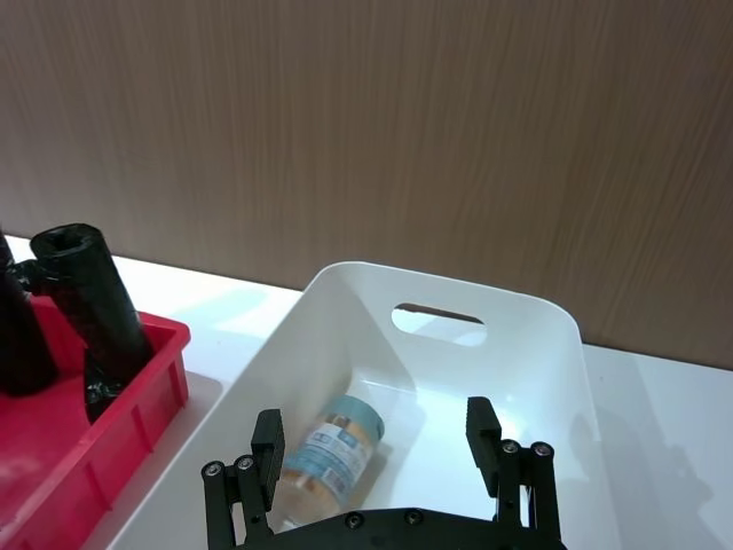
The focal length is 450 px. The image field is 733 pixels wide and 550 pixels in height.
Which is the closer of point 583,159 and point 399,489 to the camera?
point 399,489

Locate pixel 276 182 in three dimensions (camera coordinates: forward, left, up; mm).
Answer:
(479, 93, 98)

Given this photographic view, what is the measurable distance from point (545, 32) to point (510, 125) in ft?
0.245

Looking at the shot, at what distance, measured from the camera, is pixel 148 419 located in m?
0.328

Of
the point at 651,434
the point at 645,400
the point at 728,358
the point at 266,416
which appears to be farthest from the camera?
the point at 728,358

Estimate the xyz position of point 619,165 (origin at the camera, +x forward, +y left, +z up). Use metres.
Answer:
(0.389, -0.222, 0.096)

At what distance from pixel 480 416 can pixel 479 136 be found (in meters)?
0.315

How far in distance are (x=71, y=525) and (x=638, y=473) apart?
403 millimetres

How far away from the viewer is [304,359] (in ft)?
1.109

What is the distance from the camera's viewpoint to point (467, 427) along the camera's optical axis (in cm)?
15.8

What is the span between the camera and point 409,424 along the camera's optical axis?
1.234ft

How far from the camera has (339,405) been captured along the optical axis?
32.6 centimetres

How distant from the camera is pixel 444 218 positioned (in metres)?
0.454

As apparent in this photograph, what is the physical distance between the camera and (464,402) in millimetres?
393

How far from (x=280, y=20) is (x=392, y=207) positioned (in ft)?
0.653

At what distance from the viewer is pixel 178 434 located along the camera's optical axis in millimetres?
358

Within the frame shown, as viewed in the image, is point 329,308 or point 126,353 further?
point 329,308

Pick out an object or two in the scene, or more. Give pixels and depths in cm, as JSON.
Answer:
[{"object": "white box", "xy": [458, 300], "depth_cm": 36.0}]
